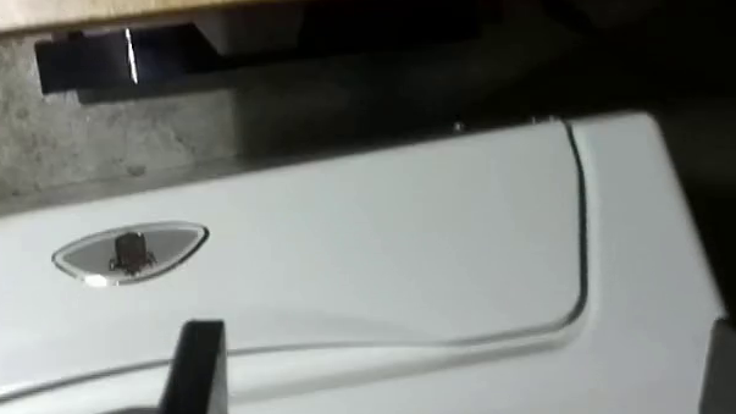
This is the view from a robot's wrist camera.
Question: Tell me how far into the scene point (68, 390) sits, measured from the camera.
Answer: about 0.507 metres

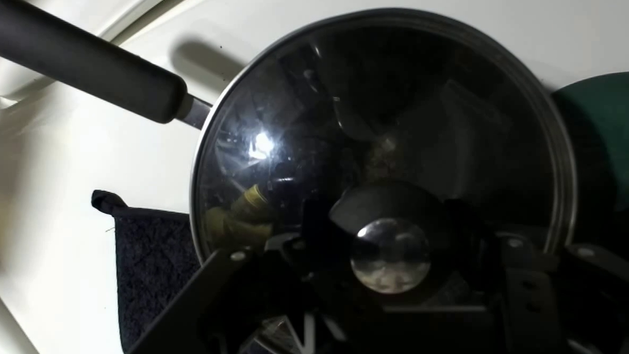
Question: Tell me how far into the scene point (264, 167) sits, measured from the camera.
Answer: about 0.188 metres

